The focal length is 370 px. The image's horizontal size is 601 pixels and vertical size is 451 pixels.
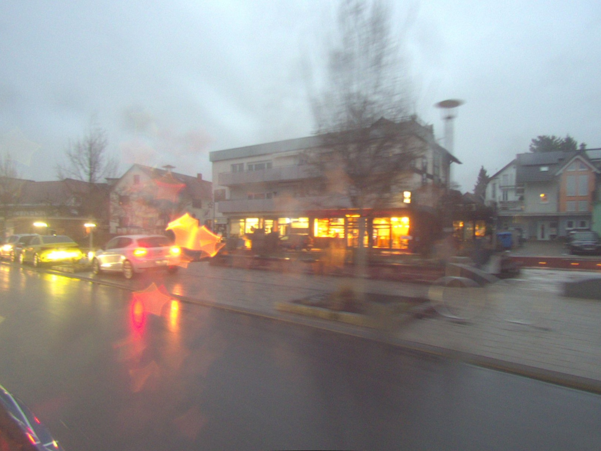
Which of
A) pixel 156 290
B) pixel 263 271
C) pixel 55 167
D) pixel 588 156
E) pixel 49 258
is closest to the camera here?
pixel 156 290

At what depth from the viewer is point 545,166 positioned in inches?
1591

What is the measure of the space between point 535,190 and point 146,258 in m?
41.4

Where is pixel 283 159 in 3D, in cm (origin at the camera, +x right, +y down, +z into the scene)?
(-160, -621, 3672)

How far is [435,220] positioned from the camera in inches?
516

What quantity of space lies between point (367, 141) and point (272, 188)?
1223 inches

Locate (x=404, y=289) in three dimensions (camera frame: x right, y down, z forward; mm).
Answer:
(2802, 1660, 9956)

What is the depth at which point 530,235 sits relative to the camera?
40.6 metres

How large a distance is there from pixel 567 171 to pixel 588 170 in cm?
177

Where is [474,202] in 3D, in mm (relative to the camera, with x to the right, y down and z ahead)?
(6404, -847, 13543)

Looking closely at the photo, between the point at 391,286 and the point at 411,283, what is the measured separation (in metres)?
0.62

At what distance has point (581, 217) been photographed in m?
37.3

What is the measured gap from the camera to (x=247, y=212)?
123 feet

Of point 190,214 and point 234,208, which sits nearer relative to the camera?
point 234,208

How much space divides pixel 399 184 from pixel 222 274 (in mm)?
6834

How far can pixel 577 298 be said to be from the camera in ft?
24.7

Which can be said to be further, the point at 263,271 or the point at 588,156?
the point at 588,156

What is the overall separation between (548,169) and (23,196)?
48.2m

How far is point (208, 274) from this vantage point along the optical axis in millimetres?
13441

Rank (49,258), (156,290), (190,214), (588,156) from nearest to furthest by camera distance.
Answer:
1. (156,290)
2. (49,258)
3. (588,156)
4. (190,214)

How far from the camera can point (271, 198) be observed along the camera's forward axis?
126ft

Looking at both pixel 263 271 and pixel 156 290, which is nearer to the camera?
pixel 156 290

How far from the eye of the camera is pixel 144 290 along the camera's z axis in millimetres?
10431
